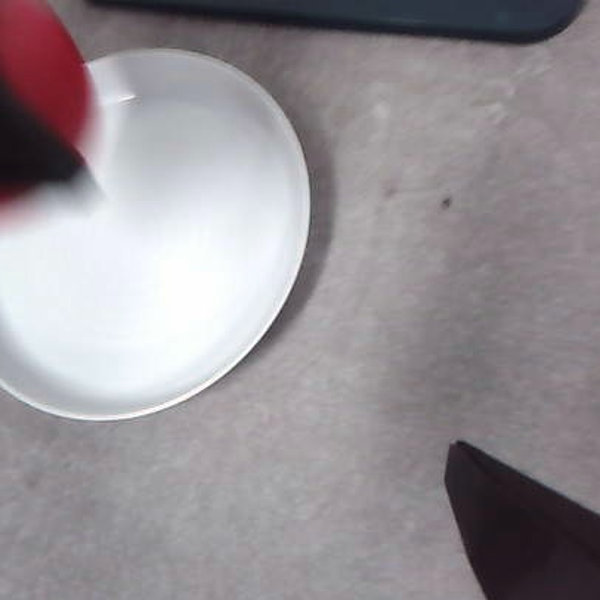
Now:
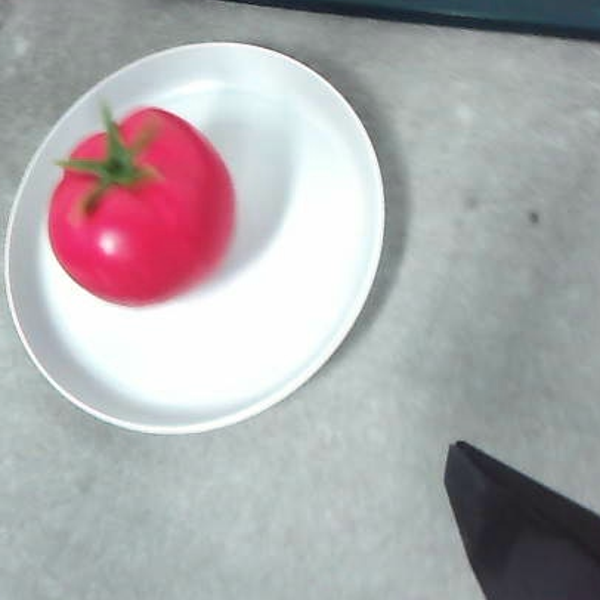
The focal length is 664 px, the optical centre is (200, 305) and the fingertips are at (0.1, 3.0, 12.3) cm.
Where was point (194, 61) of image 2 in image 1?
[132, 69]
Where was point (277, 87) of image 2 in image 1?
[209, 92]
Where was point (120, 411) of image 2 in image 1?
[64, 403]
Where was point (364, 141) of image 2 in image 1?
[291, 137]
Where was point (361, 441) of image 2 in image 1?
[296, 417]
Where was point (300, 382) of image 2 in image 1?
[235, 363]
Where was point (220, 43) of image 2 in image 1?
[156, 52]
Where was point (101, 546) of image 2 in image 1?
[49, 539]
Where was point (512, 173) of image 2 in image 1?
[425, 163]
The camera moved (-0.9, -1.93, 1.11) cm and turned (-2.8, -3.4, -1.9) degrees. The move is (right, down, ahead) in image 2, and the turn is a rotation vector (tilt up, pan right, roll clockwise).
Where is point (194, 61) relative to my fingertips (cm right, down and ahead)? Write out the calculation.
In image 1: (132, 69)
Lens distortion: small
Without the rotation = (132, 69) rotated by (2.8, 3.4, 1.9) degrees = (179, 31)
Disparity in y = 31 - 61 = -30 px
Pixels from centre = 31 - 305 = -274 px
Depth = (focal length * move down - pixels from centre * move ahead) / disparity = (664 * (-1.93) - (-274) * 1.11) / (-30) = (-1281.52 - (-304.14)) / (-30) = -977.38 / (-30) = 32.6 cm
Right of the camera = (x - centre x) * depth / focal length = (194 - 200) * 32.6 / 664 = -0.3 cm
Down from the camera = (y - centre y) * depth / focal length = (61 - 305) * 32.6 / 664 = -12.0 cm
From the fingertips = (right, down, depth) - fingertips = (-0.3, -12.0, 32.6) - (0.1, 3.0, 12.3) = (-0.4, -15.0, 20.3) cm
Between the fingers? no
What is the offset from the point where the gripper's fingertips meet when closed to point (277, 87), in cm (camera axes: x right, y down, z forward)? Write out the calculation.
In image 1: (209, 92)
Lens distortion: small
Without the rotation = (209, 92) rotated by (2.8, 3.4, 1.9) degrees = (257, 56)
Disparity in y = 56 - 87 = -31 px
Pixels from centre = 56 - 305 = -249 px
Depth = (focal length * move down - pixels from centre * move ahead) / disparity = (664 * (-1.93) - (-249) * 1.11) / (-31) = (-1281.52 - (-276.39)) / (-31) = -1005.13 / (-31) = 32.4 cm
Right of the camera = (x - centre x) * depth / focal length = (277 - 200) * 32.4 / 664 = 3.8 cm
Down from the camera = (y - centre y) * depth / focal length = (87 - 305) * 32.4 / 664 = -10.6 cm
From the fingertips = (right, down, depth) - fingertips = (3.8, -10.6, 32.4) - (0.1, 3.0, 12.3) = (3.7, -13.6, 20.1) cm
Between the fingers? no
